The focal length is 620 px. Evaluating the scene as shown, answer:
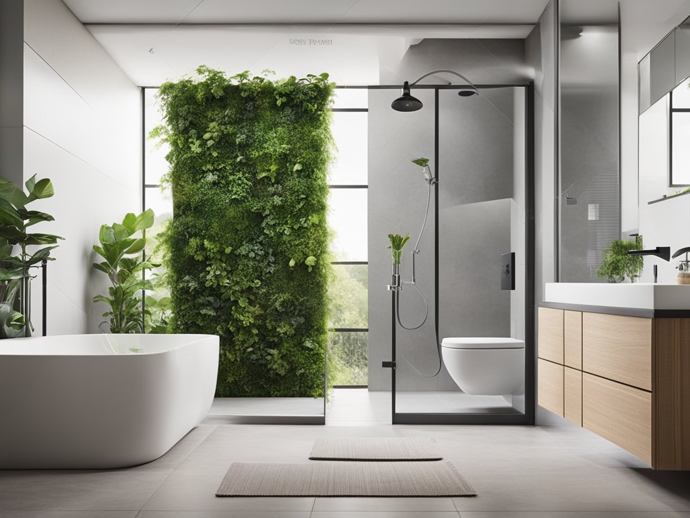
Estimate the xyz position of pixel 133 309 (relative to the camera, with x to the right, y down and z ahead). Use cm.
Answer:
(-173, 41, 509)

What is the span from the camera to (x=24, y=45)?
12.8 feet

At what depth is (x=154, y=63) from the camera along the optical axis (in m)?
5.16

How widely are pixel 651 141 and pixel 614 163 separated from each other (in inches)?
15.0

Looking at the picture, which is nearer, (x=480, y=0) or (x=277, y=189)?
(x=480, y=0)

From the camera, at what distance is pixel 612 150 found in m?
3.56

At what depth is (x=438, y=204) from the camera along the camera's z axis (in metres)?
4.35

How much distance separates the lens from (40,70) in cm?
407

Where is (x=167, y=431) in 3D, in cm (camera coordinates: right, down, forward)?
(-92, 89, 323)

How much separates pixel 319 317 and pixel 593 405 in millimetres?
2687

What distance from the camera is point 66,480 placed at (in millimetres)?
2907

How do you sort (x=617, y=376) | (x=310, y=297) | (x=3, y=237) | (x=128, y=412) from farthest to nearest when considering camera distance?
1. (x=310, y=297)
2. (x=3, y=237)
3. (x=128, y=412)
4. (x=617, y=376)

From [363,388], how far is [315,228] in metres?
1.51

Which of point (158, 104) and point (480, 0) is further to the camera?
point (158, 104)

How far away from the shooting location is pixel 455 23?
4.52 m

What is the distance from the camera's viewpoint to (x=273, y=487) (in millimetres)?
2778

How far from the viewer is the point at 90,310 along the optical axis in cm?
488

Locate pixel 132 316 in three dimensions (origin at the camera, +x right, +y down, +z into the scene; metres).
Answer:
(-1.64, 0.44, 4.82)

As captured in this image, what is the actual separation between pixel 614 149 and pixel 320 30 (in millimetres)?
2312

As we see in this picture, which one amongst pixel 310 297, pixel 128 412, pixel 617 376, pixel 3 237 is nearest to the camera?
pixel 617 376

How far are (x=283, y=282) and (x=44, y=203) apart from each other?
187cm

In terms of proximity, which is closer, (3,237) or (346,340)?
(3,237)

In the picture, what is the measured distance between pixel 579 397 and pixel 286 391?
2747 mm
